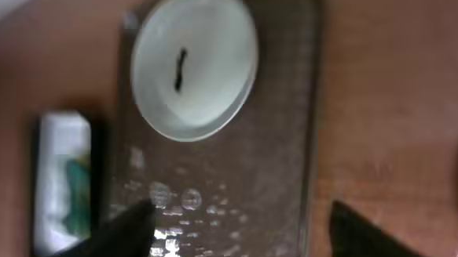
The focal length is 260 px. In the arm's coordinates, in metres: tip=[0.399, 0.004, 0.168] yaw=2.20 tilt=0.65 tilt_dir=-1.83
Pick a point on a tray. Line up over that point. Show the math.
Tray: at (290, 135)
Going straight down, the gripper lands at: (318, 164)
Error right in the image ~ -0.028 m
Error up in the image ~ 0.028 m
Image right, in the arm's axes = (cos(yaw), sin(yaw)) = (cos(2.20), sin(2.20)) = (-0.589, 0.808)
Image up, in the arm's axes = (-sin(yaw), cos(yaw)) = (-0.808, -0.589)
Move = error right * image right + error up * image up = -0.028 * (-0.589, 0.808) + 0.028 * (-0.808, -0.589) = (-0.006, -0.039) m
Goal = tip + move = (0.399, 0.004) + (-0.006, -0.039) = (0.393, -0.035) m
Length of the move = sqrt((-0.006)**2 + (-0.039)**2) = 0.039 m
Already lined up (within 0.02 m)? 0.039 >= 0.02, so no
